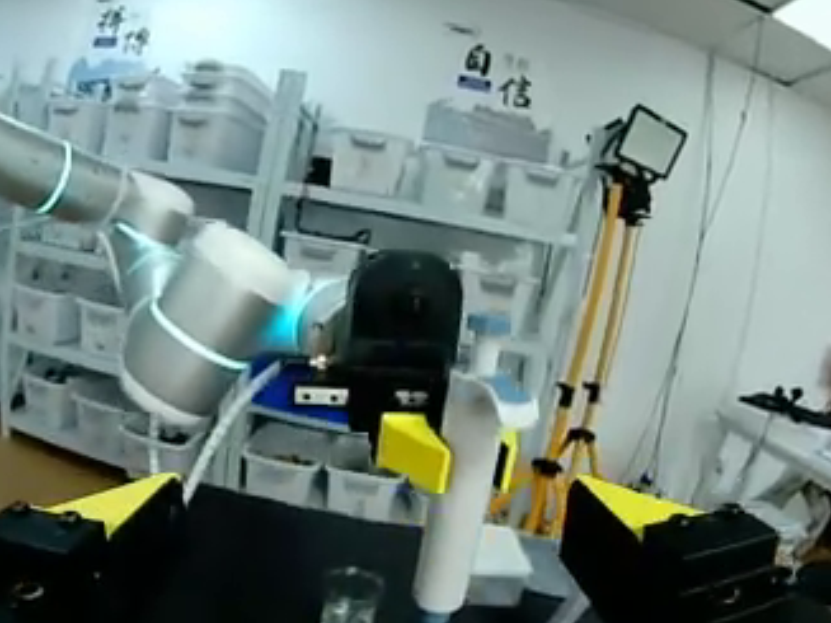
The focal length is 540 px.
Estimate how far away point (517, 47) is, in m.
2.362
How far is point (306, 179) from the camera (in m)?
2.166
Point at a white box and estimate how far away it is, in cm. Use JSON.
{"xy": [364, 158], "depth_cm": 189.4}
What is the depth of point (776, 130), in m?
2.337
